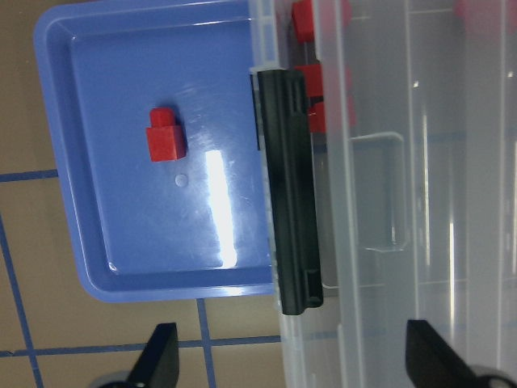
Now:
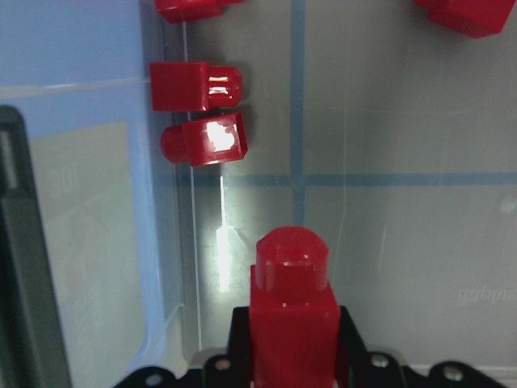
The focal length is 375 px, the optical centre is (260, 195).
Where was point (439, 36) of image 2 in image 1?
[475, 38]
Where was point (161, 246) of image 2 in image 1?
hidden
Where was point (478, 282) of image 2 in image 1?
out of view
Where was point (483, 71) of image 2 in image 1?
[506, 58]
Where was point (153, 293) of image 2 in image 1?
hidden
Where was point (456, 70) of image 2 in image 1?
[489, 59]
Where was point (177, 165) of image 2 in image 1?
hidden
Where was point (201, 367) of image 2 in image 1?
on the gripper
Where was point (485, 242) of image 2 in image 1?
out of view
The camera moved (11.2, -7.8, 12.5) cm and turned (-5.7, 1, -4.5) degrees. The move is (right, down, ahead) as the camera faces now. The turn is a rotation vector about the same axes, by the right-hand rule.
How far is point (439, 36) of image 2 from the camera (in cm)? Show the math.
Match in image 1: (475, 38)
Lens distortion: small
Corrected for the turn = (475, 38) rotated by (5.7, -1, 4.5) degrees = (490, 12)
Disparity in x = 490 − 439 = 51 px
Pixels from centre = 490 − 260 = 230 px
Depth = (focal length × move right − pixels from centre × move ahead) / disparity = (375 × 11.2 − 230 × 12.5) / 51 = (4200 − 2875) / 51 = 1325 / 51 = 26.0 cm
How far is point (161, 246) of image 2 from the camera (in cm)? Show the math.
Match in image 1: hidden, so can't triangulate
Depth by eye ≈ 29.1 cm
